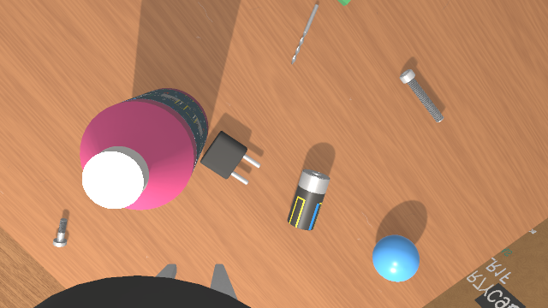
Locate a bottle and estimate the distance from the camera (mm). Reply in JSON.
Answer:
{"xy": [143, 150], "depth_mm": 230}

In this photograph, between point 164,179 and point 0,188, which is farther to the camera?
point 0,188

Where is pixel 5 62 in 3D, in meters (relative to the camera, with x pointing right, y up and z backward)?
(-0.225, 0.077, -0.352)

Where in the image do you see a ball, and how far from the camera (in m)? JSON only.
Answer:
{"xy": [396, 257], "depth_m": 0.375}

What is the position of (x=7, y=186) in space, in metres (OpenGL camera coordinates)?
(-0.238, -0.029, -0.375)

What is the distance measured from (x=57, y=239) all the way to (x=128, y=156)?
225 mm

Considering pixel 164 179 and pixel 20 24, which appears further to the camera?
pixel 20 24

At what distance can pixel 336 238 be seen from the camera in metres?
0.410

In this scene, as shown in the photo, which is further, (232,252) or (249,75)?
(232,252)

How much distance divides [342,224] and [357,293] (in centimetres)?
7.7

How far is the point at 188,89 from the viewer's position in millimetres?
368

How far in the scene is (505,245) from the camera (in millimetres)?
425

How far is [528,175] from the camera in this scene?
1.346ft

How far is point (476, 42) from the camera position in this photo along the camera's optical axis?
37.7 centimetres

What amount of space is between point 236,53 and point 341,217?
0.182 metres

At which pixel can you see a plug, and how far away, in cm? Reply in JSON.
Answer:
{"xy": [226, 156], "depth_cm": 36.5}

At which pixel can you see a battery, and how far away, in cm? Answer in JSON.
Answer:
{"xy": [308, 199], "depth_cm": 37.1}

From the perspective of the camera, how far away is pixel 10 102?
35.9 cm

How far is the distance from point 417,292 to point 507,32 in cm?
26.4

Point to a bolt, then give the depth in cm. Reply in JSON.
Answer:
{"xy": [61, 234], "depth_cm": 38.0}

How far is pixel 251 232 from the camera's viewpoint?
0.402m

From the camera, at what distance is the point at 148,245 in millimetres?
397
